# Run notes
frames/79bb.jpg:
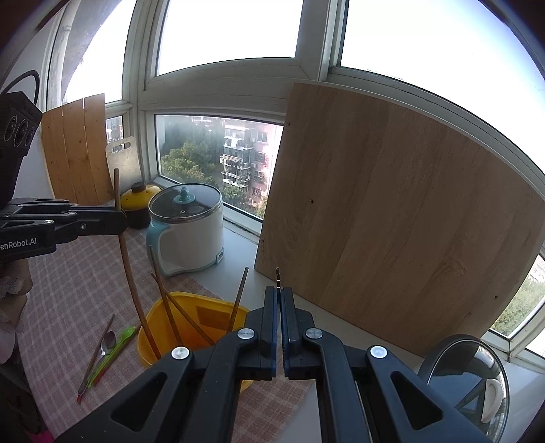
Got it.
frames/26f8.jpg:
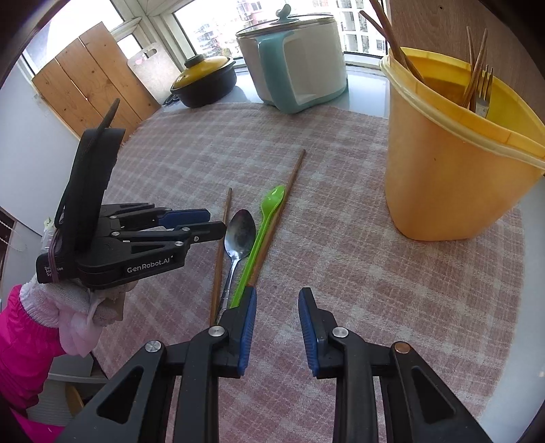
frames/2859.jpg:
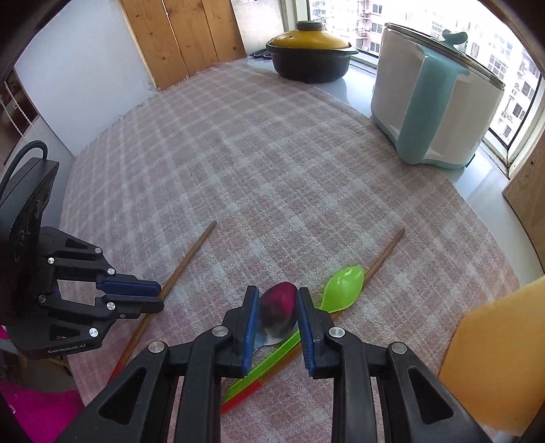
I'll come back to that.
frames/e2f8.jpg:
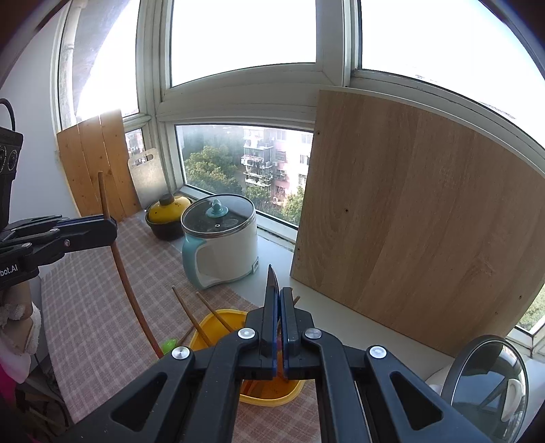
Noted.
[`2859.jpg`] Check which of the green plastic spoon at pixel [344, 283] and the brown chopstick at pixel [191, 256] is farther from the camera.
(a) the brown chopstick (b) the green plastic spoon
(a) the brown chopstick
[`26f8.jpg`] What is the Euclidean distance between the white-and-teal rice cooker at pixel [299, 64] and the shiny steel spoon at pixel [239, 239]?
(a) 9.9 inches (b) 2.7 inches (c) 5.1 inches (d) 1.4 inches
(a) 9.9 inches
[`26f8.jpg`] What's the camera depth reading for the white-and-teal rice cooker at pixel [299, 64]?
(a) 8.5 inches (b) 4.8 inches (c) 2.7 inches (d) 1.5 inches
(a) 8.5 inches
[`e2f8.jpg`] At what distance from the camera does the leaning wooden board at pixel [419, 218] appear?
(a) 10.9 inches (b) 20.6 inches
(a) 10.9 inches
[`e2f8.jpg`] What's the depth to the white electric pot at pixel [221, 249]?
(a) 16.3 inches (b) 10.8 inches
(a) 16.3 inches
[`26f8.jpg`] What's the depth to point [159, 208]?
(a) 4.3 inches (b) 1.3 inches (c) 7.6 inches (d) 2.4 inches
(c) 7.6 inches
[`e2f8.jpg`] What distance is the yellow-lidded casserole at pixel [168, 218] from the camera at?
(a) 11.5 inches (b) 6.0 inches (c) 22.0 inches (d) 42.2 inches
(c) 22.0 inches
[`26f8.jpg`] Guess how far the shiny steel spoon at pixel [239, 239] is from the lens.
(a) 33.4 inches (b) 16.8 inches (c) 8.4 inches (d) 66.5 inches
(c) 8.4 inches
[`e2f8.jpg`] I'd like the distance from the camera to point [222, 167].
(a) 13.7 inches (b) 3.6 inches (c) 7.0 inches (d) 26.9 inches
(d) 26.9 inches
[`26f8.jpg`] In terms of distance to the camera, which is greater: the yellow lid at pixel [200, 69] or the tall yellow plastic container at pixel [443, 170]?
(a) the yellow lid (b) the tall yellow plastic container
(a) the yellow lid
